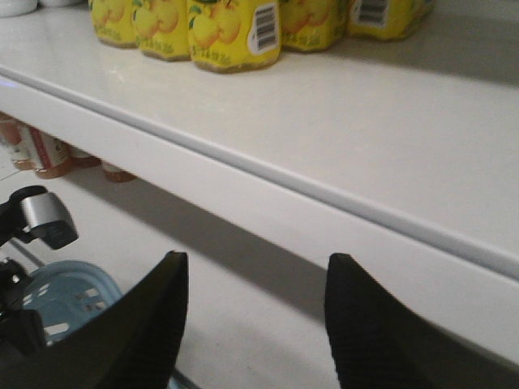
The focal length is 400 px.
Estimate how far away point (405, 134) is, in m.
0.219
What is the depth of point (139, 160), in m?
0.241
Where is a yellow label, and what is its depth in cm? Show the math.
Location: (235, 36)
Opposite edges: (188, 35), (280, 35)
Size in the image = 280 - 188 = 92 px
Actual size ≈ 6.8 cm
Depth = focal length × actual size / size in the image = 400 × 6.8 / 92 = 29.6 cm
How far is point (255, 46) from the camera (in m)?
0.286
